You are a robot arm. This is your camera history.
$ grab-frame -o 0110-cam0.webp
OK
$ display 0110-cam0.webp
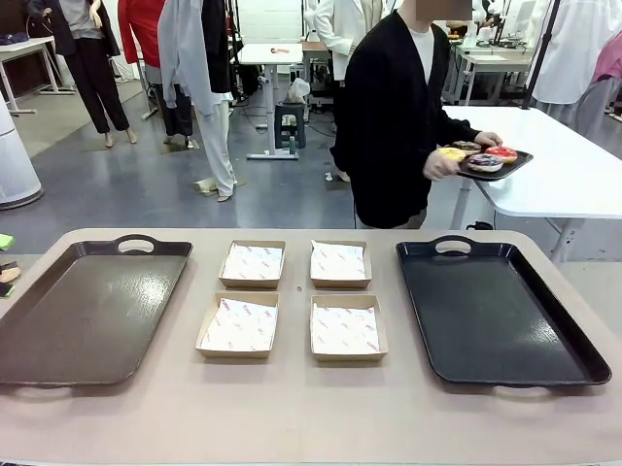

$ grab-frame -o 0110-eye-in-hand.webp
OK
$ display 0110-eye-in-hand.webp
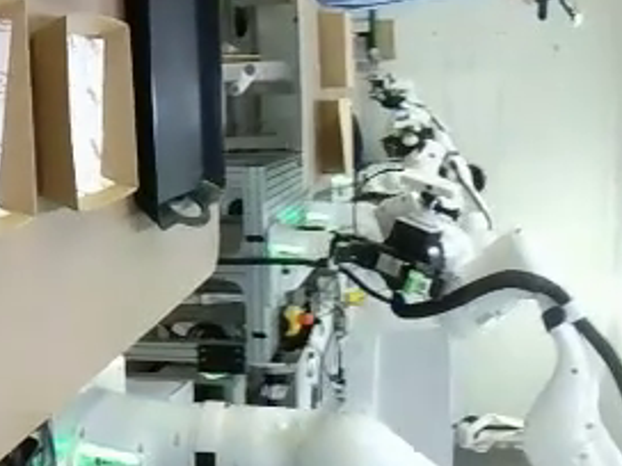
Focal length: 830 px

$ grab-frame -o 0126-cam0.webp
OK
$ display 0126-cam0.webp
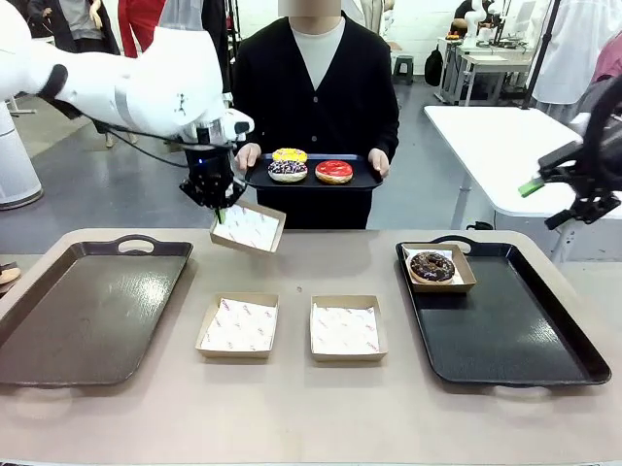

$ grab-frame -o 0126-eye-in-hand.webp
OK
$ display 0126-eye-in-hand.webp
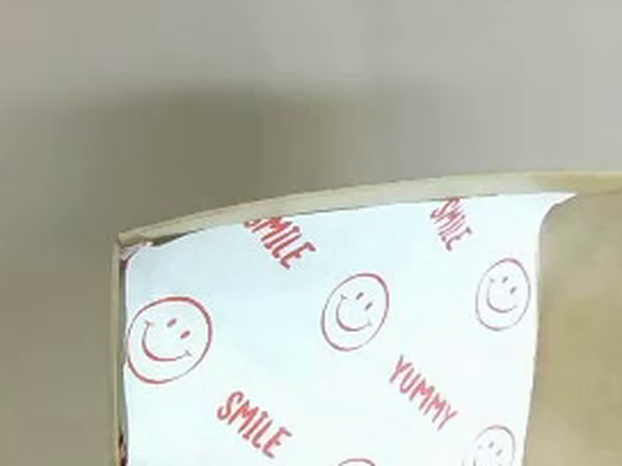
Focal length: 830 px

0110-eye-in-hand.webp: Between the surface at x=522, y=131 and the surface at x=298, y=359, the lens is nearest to the surface at x=298, y=359.
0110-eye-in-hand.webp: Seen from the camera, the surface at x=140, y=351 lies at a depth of 2.54 m.
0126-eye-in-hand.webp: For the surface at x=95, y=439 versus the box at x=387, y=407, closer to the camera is the box at x=387, y=407.
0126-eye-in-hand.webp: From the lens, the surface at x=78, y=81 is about 0.27 m away.
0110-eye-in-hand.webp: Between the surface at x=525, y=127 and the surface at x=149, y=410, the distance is 4.15 m.
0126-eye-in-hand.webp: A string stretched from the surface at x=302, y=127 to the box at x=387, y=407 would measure 0.13 m.
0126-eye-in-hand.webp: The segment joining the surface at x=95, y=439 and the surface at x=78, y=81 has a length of 0.13 m.
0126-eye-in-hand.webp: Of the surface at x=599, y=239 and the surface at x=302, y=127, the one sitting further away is the surface at x=302, y=127.
